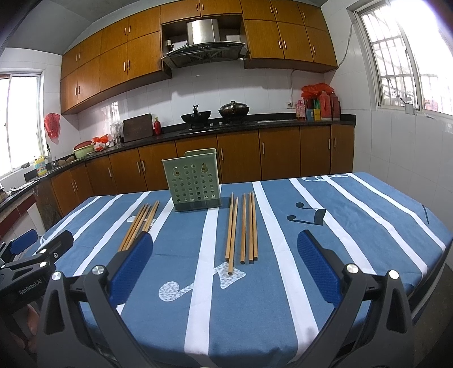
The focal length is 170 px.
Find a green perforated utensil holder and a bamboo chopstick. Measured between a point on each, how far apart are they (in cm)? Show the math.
Green perforated utensil holder: at (192, 175), depth: about 41.8 cm
Bamboo chopstick: at (235, 211), depth: about 41.3 cm
Offset in the image plane: about 13.4 cm
Depth offset = 41.8 - 41.3 = 0.5 cm
Total distance = sqrt(offset in the image plane^2 + depth offset^2) = sqrt(13.4^2 + 0.5^2) = 13.4 cm
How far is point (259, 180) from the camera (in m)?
1.68
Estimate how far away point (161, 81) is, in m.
1.77
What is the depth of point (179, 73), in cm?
175.4
